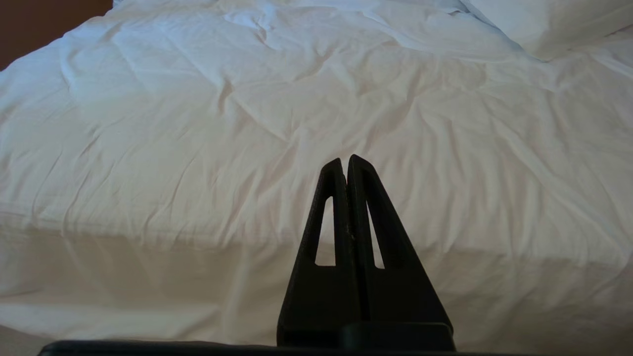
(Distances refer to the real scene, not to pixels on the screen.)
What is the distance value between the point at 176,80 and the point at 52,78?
239mm

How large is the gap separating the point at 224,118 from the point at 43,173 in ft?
0.815

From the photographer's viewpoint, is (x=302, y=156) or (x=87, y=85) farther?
(x=87, y=85)

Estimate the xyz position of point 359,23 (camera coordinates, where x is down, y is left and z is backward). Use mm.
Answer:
(-377, -99, -759)

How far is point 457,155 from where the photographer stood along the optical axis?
0.404m

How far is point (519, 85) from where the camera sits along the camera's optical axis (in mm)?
527

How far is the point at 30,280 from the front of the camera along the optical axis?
48.3cm

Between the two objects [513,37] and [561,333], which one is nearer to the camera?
[561,333]

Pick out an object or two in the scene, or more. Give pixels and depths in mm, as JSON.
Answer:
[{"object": "rumpled white duvet", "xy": [198, 128], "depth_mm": 467}]

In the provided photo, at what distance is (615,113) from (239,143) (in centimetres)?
54.3

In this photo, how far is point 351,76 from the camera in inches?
22.33

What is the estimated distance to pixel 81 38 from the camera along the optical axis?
737 millimetres

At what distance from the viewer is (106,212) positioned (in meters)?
0.392

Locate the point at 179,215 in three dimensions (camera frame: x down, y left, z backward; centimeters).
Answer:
(3.9, 16.4, -38.1)

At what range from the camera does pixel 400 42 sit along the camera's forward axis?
0.677m

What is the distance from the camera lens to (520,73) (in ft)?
1.829

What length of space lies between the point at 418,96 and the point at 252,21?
0.506m

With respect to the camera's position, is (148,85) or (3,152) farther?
(148,85)
